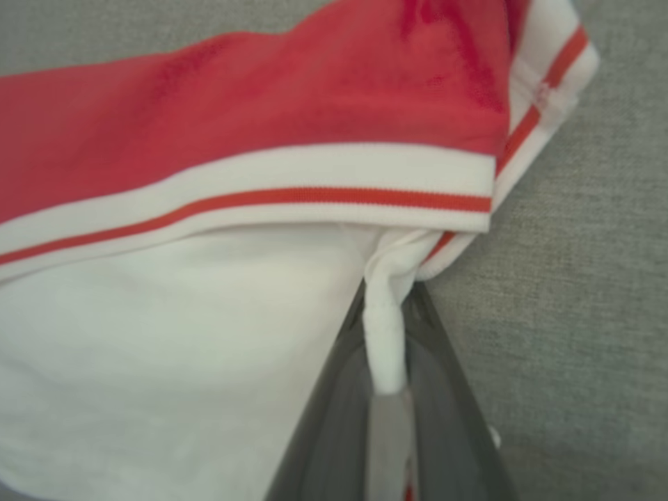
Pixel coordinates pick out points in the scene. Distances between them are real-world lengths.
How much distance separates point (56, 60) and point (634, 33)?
209mm

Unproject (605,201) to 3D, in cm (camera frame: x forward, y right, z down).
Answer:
(7.9, 7.0, -1.3)

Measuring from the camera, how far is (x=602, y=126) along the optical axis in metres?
0.081

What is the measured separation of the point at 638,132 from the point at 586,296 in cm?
4.5

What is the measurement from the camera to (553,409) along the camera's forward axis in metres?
0.078

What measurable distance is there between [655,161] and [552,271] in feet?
0.127

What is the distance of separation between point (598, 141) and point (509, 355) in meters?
0.061

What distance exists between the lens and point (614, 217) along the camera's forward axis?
78mm

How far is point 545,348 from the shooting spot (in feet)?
0.264

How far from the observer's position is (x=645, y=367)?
72 mm

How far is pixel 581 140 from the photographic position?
82 millimetres

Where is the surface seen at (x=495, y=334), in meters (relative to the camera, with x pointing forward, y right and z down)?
(0.084, 0.042, 0.022)

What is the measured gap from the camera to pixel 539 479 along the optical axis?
0.078 meters

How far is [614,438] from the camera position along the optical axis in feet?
0.241

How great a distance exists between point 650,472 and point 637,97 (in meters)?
0.095

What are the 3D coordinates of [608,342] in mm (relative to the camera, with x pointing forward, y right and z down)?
(76, 67, 23)

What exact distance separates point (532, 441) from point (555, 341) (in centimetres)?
2.6

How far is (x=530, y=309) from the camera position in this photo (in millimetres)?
82
